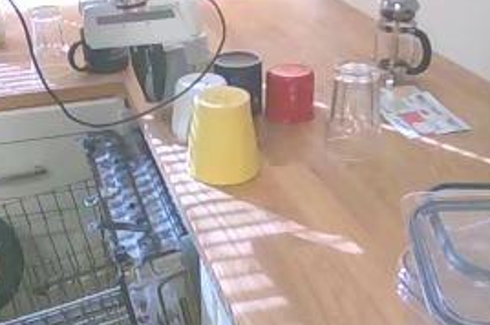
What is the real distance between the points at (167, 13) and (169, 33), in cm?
3.1
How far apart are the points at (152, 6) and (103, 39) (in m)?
0.11
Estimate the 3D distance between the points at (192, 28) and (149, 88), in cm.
14.2
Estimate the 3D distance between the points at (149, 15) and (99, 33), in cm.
9.8
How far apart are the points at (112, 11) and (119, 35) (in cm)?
4.0
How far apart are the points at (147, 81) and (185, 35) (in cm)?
11.5
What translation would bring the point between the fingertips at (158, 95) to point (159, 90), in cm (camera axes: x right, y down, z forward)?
0.3, -0.9, -1.7
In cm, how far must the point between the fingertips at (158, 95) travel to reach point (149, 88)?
2.3
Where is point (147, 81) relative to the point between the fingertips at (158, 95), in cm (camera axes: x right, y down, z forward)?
-1.8, -2.4, -1.6
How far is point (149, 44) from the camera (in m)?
1.13
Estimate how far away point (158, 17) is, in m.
1.10
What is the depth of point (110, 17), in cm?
113.9
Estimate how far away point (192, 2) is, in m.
1.09
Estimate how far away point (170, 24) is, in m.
1.09
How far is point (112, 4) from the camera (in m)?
1.12
